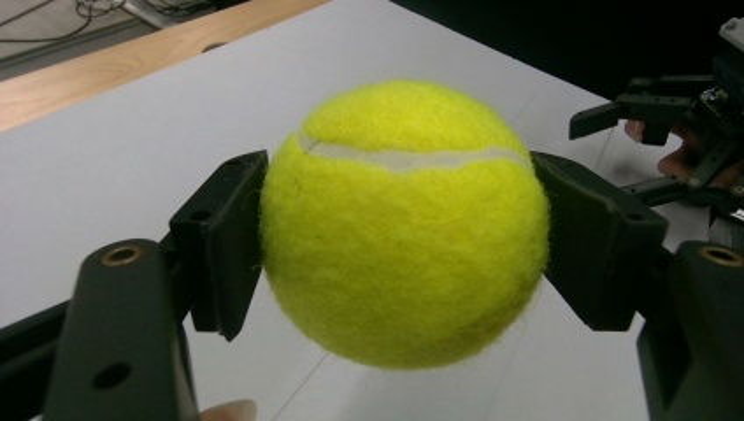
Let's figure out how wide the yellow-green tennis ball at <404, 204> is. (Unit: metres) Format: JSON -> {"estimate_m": 0.06}
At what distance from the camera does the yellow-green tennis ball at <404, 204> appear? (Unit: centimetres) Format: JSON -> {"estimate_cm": 6}
